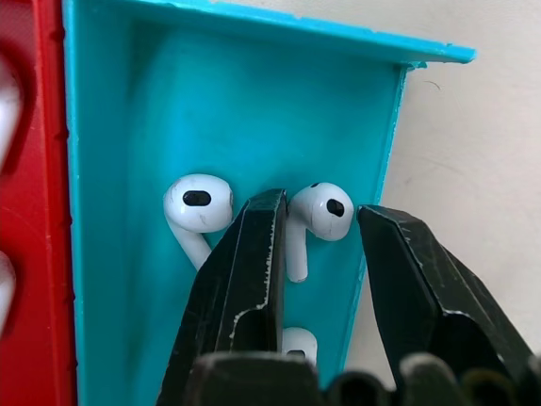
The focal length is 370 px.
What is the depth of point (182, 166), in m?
0.10
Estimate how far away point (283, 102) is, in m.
0.10
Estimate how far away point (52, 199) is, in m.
0.07
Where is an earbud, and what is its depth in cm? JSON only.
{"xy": [198, 202], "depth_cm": 9.0}
